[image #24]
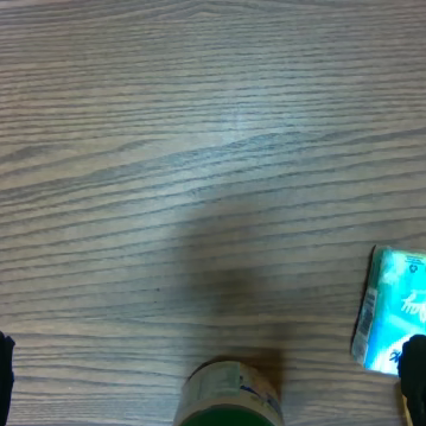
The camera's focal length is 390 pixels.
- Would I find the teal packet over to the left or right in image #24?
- Right.
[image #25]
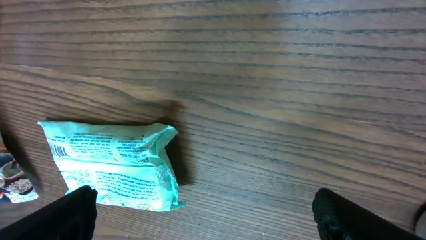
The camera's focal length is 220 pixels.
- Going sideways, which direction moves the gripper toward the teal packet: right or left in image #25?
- Left.
